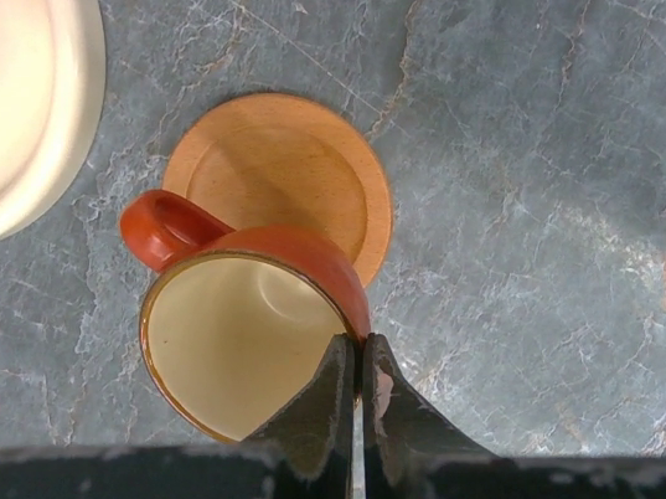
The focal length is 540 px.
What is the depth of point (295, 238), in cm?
15.3
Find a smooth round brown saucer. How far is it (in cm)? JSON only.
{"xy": [272, 163], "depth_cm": 20.2}
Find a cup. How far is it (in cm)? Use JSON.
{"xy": [258, 293], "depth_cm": 16.9}
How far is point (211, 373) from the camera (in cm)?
15.7
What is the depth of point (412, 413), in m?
0.088
